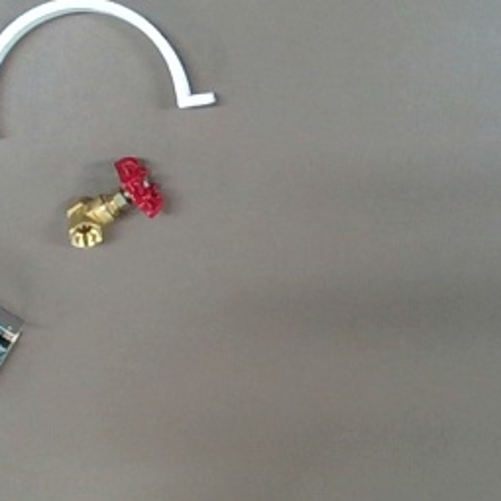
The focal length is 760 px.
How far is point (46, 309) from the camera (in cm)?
62.8
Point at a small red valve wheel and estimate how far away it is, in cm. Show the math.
Pixel: (140, 191)
Edges: (122, 160), (156, 215)
Apparent size = sqrt((156 - 122)**2 + (215 - 160)**2) = 65 px
Actual size ~ 4.8 cm
Distance from the camera = focal length * actual size / apparent size = 760 * 4.8 / 65 = 56.1 cm
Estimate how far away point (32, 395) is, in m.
0.643
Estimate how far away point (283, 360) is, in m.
0.635
